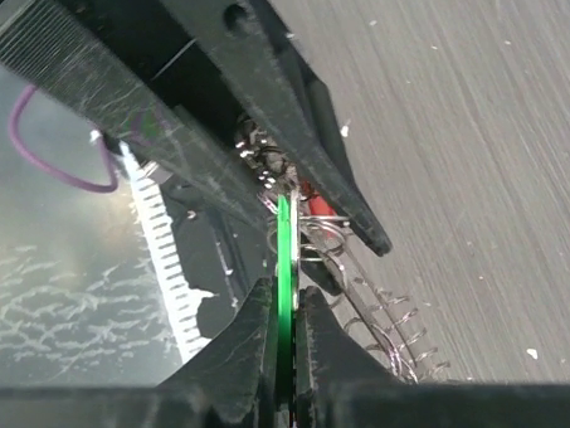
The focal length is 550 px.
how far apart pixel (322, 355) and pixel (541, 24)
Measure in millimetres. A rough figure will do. ~567 millimetres.
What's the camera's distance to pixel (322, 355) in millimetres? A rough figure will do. ~91 millimetres.
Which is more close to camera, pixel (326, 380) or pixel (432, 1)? Pixel (326, 380).
